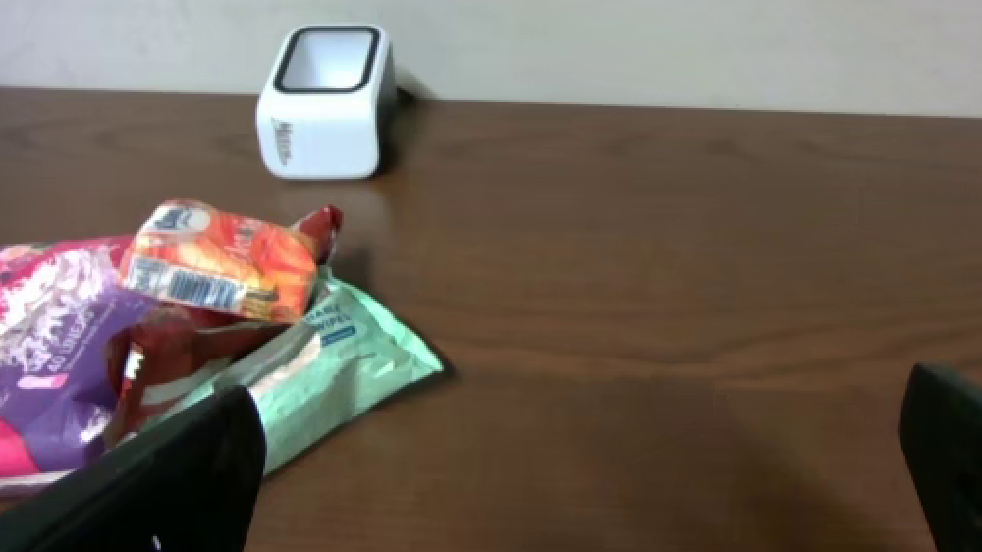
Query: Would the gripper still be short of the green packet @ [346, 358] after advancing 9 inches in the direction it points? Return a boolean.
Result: false
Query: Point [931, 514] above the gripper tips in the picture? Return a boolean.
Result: False.
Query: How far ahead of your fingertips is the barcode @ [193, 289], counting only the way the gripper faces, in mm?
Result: 146 millimetres more.
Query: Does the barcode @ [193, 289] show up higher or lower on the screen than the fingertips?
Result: In the frame, the barcode @ [193, 289] appears higher than the fingertips.
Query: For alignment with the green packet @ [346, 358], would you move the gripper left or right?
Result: Left!
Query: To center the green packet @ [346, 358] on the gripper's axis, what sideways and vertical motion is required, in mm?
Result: Move the gripper 96 millimetres left and 105 millimetres down.
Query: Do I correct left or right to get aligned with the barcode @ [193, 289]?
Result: The barcode @ [193, 289]? left.
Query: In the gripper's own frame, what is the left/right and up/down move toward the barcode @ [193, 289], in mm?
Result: To line the gripper up with the barcode @ [193, 289] in its own frame, it should move 152 millimetres left and 68 millimetres down.
